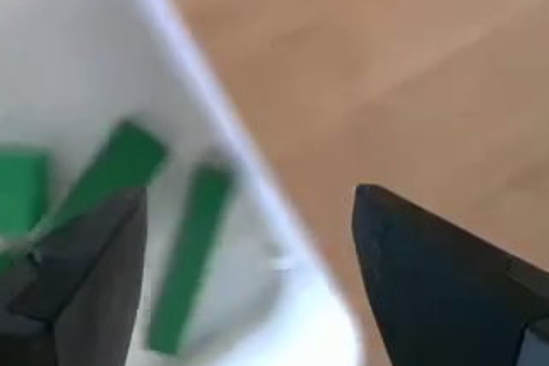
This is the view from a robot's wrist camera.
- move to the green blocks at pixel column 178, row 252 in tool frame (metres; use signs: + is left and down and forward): +0.023, +0.078, +0.103
